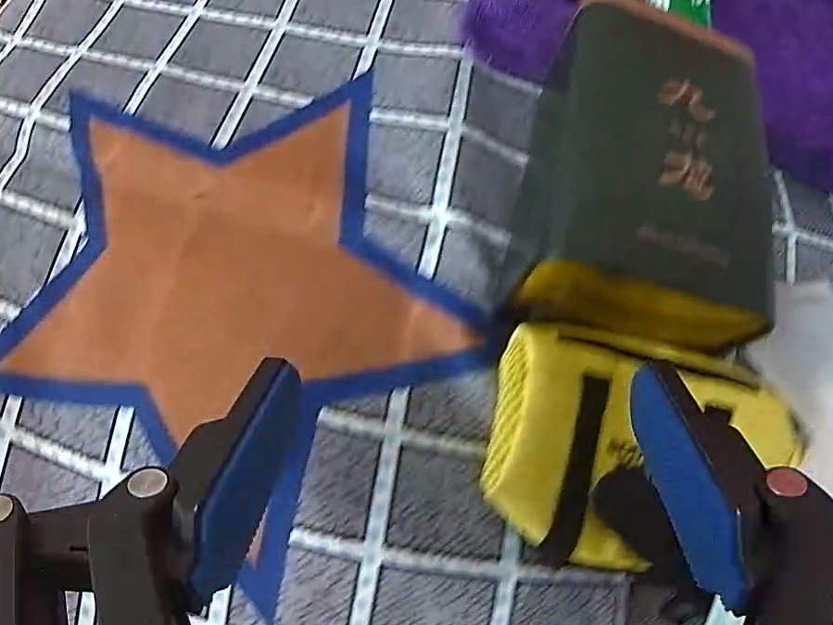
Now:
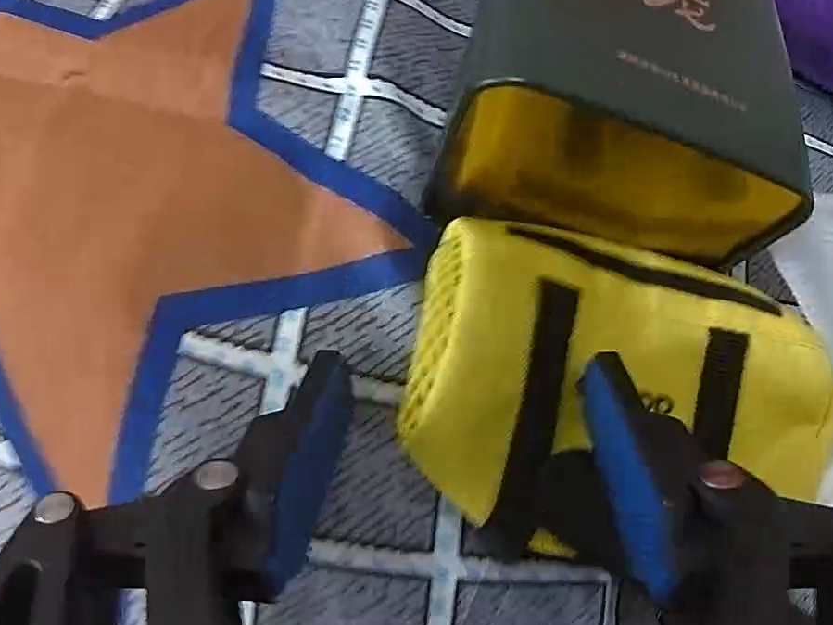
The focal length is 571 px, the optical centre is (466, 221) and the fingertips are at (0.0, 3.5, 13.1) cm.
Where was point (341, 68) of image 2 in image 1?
[427, 199]
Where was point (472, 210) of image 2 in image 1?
[531, 313]
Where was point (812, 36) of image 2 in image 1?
[807, 146]
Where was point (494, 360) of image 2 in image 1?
[551, 431]
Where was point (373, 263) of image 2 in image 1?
[458, 356]
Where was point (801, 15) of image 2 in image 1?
[799, 126]
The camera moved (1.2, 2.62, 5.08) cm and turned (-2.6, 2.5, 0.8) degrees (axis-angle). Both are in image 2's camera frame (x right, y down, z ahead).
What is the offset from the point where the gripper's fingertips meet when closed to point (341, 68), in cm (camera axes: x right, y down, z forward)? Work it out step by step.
In image 1: (427, 199)
Lens distortion: small
Corrected for the turn = (427, 199) rotated by (2.6, -2.5, -0.8) degrees = (401, 174)
Disparity in y = 174 - 68 = 106 px
Pixels from centre = 174 - 221 = -47 px
Depth = (focal length · move down - pixels from centre · move ahead) / disparity = (571 · 2.62 - (-47) · 5.08) / 106 = (1496.02 - (-238.76)) / 106 = 1734.78 / 106 = 16.4 cm
Right of the camera ≈ -3.8 cm
Down from the camera ≈ -4.6 cm
Offset = (right, down, depth) - fingertips = (-3.8, -4.6, 16.4) - (0.0, 3.5, 13.1) = (-3.8, -8.1, 3.3) cm
Between the fingers? no
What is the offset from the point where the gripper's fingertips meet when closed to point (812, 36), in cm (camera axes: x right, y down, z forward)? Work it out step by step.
In image 1: (807, 146)
Lens distortion: too large to triangulate
Estimated depth ≈ 19.6 cm
Right of the camera ≈ 14.3 cm
Down from the camera ≈ -7.7 cm
Offset = (right, down, depth) - fingertips = (14.3, -7.7, 19.6) - (0.0, 3.5, 13.1) = (14.3, -11.2, 6.5) cm
Between the fingers? no
